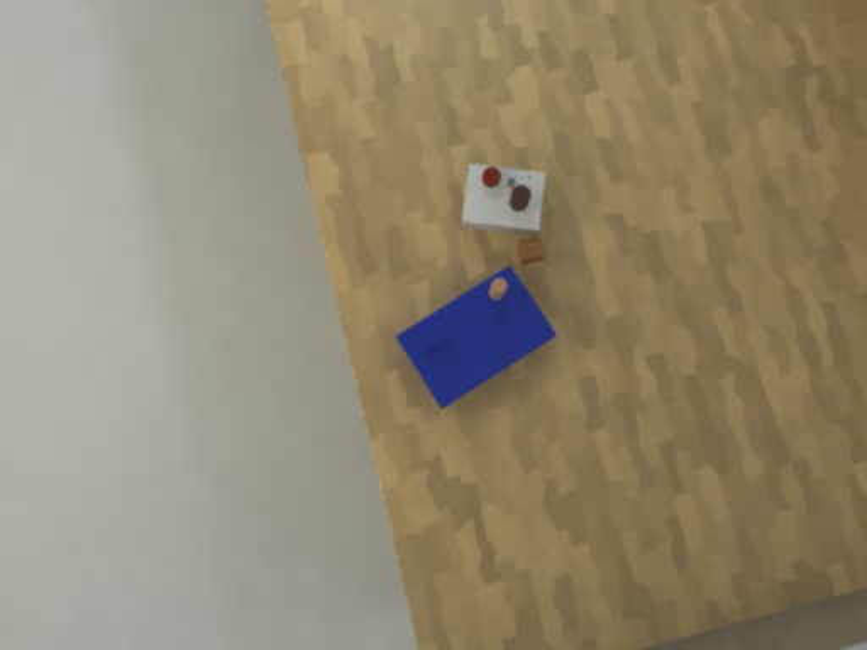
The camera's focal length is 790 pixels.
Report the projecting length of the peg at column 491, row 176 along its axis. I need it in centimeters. 1.1
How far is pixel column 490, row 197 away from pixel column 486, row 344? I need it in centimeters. 21.1
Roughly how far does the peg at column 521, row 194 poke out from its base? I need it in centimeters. 3.4
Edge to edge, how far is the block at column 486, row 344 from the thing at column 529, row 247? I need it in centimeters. 1.9
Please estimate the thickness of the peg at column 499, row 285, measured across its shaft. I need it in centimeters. 2.1
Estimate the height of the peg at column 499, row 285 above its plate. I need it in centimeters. 4.8
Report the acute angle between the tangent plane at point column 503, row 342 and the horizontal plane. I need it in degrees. 0
